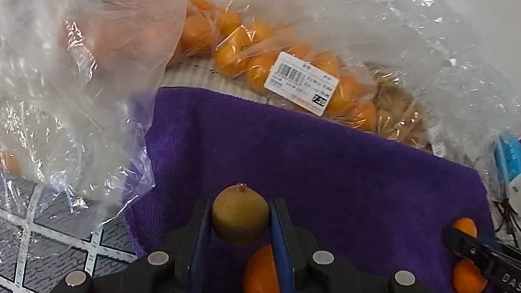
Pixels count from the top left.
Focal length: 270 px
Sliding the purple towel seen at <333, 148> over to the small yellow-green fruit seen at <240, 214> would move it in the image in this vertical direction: down.
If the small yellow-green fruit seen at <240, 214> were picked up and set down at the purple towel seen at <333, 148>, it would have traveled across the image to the right.
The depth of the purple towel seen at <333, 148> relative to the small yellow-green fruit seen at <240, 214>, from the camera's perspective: farther.
